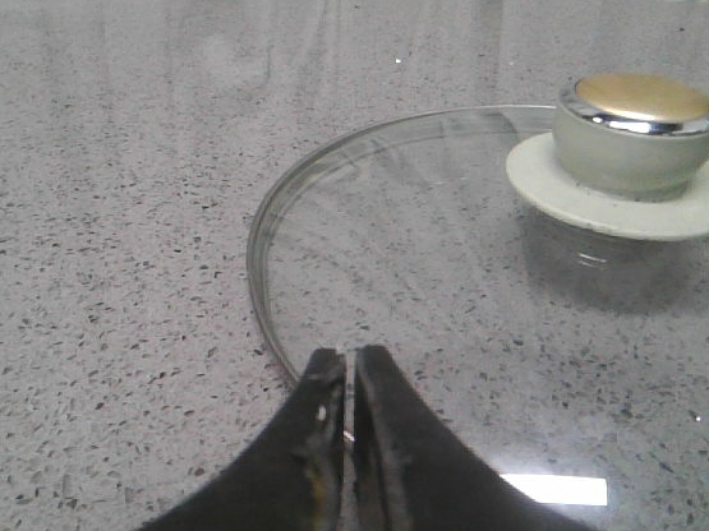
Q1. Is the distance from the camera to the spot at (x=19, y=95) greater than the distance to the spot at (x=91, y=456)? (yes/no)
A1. Yes.

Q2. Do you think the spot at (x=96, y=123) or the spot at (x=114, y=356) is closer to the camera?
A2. The spot at (x=114, y=356).

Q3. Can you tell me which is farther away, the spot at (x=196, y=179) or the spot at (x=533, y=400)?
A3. The spot at (x=196, y=179).

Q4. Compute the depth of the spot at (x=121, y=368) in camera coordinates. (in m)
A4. Around 0.180 m.

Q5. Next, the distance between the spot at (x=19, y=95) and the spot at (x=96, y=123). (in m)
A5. Around 0.061 m.

